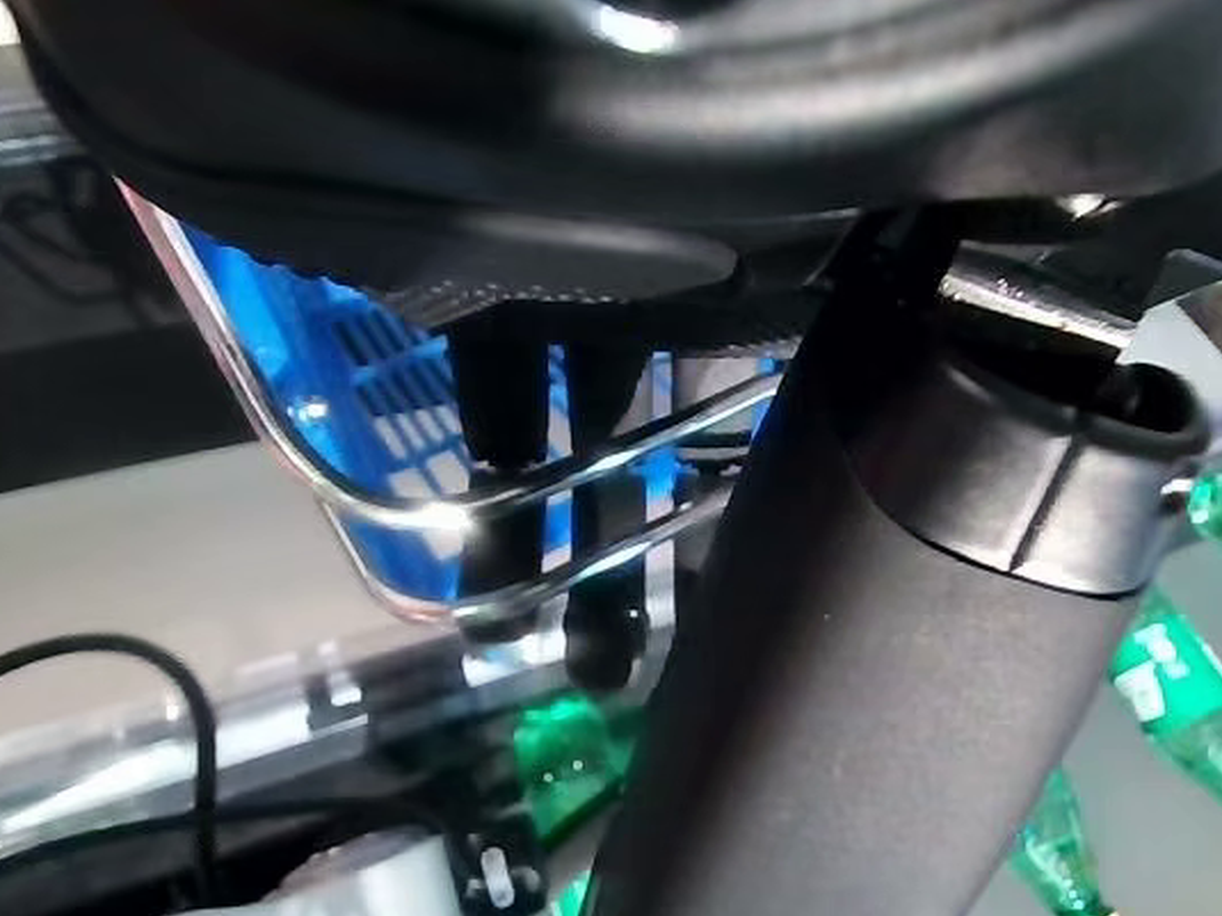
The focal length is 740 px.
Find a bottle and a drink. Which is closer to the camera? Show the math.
Bottle: at (1186, 700), depth: about 42.7 cm
Drink: at (1054, 860), depth: about 38.3 cm
Comparison: 38.3 < 42.7
Answer: drink
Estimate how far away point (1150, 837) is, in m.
0.625
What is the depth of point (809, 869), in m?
0.078
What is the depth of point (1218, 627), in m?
0.726
